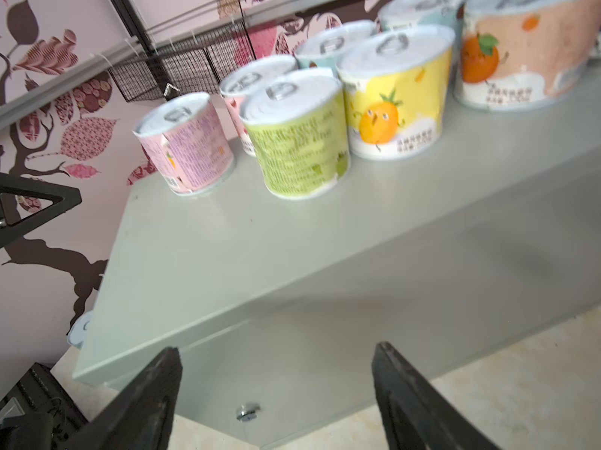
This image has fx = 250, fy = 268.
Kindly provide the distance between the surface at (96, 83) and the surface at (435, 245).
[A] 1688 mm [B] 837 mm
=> [B] 837 mm
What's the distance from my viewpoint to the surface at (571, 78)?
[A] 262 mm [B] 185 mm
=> [B] 185 mm
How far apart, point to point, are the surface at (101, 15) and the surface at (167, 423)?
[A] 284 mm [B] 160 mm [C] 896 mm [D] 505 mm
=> [C] 896 mm
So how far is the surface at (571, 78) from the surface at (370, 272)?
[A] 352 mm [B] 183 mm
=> [B] 183 mm
